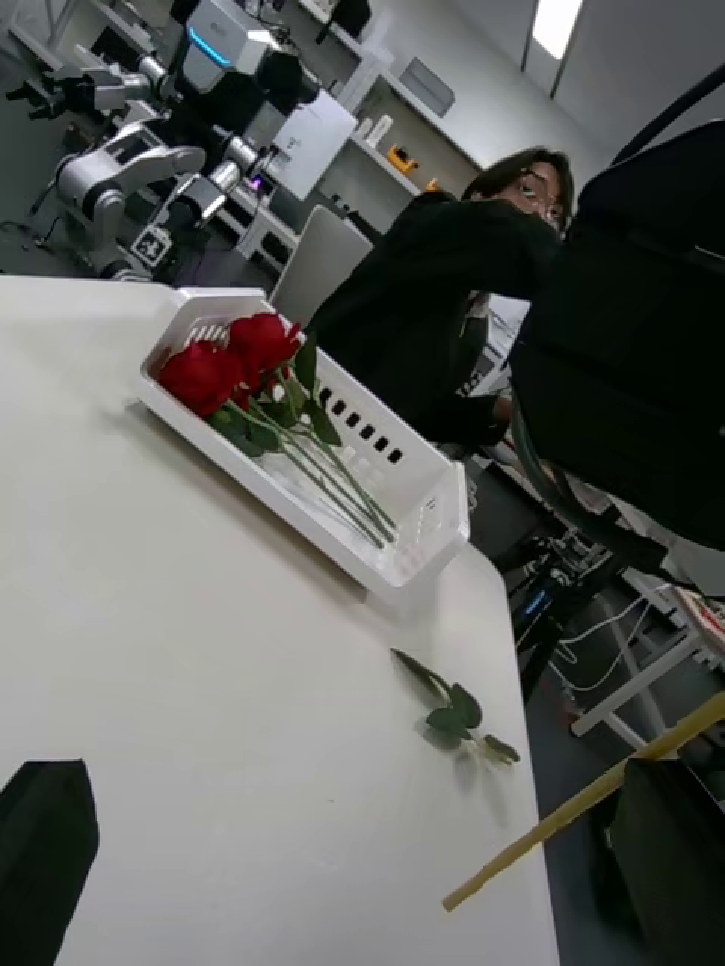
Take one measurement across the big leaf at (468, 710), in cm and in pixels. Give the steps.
Physical size ~ 3.8 cm
Edges: (450, 692), (480, 722)
Apparent size = sqrt((480 - 450)**2 + (722 - 692)**2) = 42 px
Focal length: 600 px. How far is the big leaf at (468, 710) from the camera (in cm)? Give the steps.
Distance from the camera = focal length * physical size / apparent size = 600 * 3.8 / 42 = 54.3 cm
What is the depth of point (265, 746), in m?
0.38
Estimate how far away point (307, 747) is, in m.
0.40
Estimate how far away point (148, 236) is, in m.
1.72
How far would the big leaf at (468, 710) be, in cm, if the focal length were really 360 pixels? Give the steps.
Distance from the camera = focal length * physical size / apparent size = 360 * 3.8 / 42 = 32.6 cm
